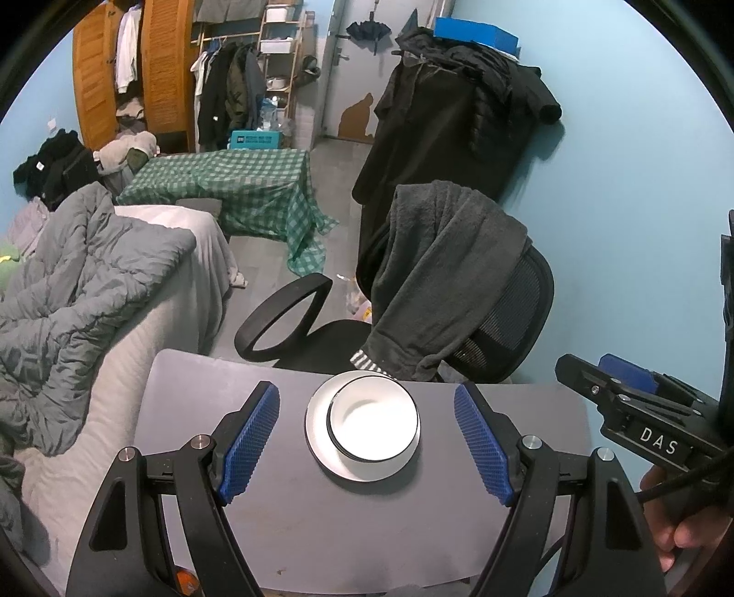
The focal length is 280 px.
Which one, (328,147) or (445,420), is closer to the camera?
(445,420)

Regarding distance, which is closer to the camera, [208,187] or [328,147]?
[208,187]

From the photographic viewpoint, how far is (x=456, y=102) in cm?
66.4

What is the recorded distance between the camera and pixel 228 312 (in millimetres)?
1221

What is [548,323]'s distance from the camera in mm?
701

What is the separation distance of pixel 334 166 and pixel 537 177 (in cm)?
180.3

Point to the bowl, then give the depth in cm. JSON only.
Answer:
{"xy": [373, 424], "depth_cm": 32.4}

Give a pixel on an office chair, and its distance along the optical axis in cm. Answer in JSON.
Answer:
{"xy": [505, 322], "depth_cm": 55.2}

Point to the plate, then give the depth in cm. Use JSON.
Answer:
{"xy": [321, 441], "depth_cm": 35.6}

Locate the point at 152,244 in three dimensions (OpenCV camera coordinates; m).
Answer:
(-0.705, -0.211, 0.716)

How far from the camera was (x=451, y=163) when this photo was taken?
85.6 cm

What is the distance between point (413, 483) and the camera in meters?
0.380

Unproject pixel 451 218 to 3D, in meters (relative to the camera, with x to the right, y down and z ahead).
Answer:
(0.167, -0.175, 0.508)

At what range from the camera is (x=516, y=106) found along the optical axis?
1.915 ft

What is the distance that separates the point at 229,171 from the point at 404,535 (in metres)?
1.655

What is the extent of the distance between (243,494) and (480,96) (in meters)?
1.101

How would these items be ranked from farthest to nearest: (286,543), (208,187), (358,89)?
(358,89) > (208,187) > (286,543)

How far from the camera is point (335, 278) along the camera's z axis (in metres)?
1.452

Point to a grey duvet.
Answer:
(83,285)

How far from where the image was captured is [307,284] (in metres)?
0.642

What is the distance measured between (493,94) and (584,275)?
58.6cm

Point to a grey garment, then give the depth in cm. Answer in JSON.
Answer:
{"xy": [436, 267], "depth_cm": 56.7}
